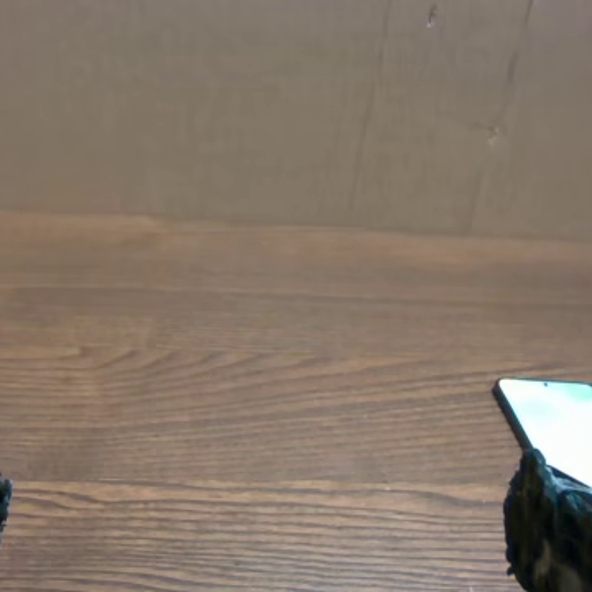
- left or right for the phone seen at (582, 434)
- Right.
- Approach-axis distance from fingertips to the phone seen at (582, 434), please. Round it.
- Roughly 0.20 meters.
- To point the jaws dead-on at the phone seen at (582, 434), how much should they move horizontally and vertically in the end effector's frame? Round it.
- 0.21 meters to the right and 0.16 meters down.
